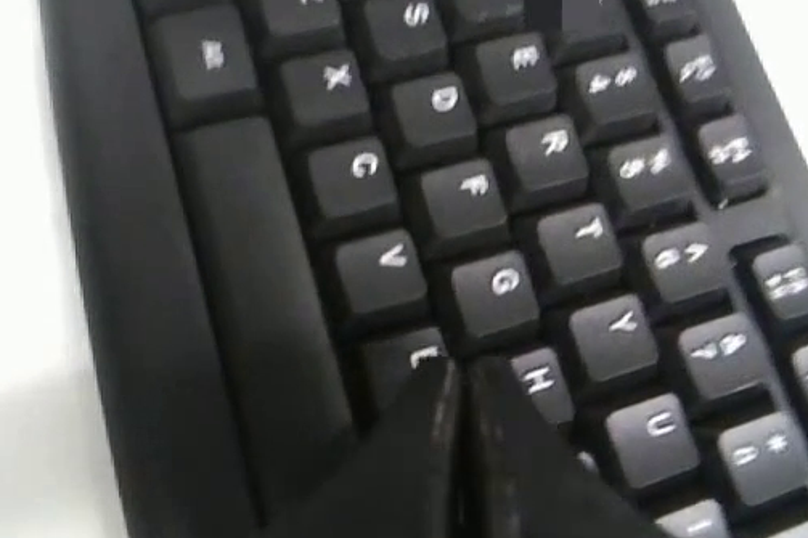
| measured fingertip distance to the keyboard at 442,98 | 3 inches |
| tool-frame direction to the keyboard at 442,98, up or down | up |
